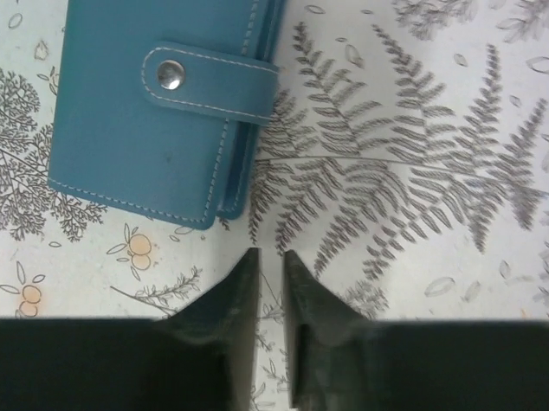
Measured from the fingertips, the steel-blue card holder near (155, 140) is six centimetres away.
